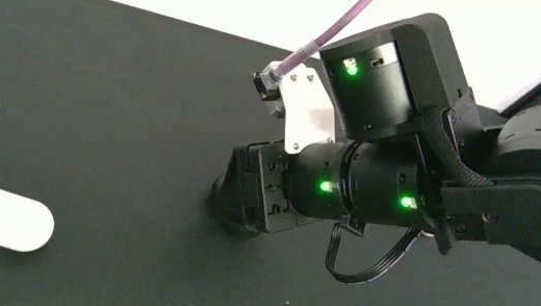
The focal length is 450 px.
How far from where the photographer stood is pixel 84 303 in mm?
319

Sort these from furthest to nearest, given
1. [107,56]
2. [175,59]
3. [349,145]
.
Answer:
[175,59] > [107,56] > [349,145]

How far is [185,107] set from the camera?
0.491 m

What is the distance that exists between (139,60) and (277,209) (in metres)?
0.271

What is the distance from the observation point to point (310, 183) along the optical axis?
0.313m

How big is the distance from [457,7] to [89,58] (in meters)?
0.524

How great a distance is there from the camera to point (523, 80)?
2.832ft

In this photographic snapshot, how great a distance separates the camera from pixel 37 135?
378 millimetres

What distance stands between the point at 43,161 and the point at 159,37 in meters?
0.237

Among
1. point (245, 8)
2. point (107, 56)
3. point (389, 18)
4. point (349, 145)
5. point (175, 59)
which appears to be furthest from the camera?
point (389, 18)

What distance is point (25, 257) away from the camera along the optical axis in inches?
12.41

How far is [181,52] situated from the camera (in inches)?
21.46

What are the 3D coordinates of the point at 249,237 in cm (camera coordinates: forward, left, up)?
(43.0, 2.2, -8.0)

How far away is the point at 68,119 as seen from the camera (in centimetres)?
40.4

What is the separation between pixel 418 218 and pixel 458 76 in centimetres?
8.2

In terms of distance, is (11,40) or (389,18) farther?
(389,18)

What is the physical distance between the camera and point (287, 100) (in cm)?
33.7

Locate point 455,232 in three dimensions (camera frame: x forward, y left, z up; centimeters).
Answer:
(25.3, -9.6, -4.2)

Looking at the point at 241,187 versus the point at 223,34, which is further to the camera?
the point at 223,34

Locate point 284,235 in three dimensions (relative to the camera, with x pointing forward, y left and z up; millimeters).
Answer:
(454, -12, -81)

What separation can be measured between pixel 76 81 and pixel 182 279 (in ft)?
0.735

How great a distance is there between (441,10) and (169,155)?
1.553ft

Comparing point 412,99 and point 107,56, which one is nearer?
point 412,99
